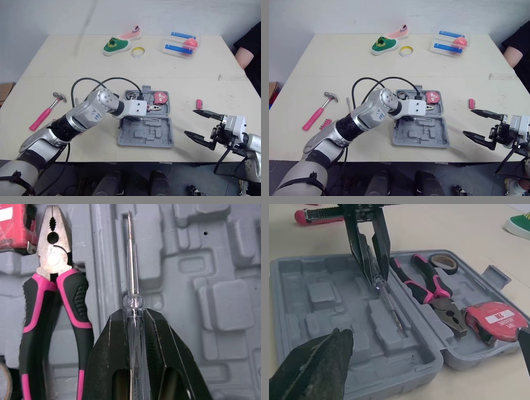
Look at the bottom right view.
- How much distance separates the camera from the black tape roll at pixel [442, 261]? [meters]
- The black tape roll at pixel [442, 261] sits about 0.341 m away.
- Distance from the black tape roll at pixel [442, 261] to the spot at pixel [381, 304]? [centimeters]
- The distance is about 14.7 cm.
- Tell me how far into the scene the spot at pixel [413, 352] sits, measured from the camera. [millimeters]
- Approximately 200 mm.
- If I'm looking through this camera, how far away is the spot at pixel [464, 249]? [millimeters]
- The camera is 417 mm from the spot at pixel [464, 249].
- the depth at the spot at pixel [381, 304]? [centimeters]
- The spot at pixel [381, 304] sits about 23.3 cm away.
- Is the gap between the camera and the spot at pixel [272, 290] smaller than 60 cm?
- yep
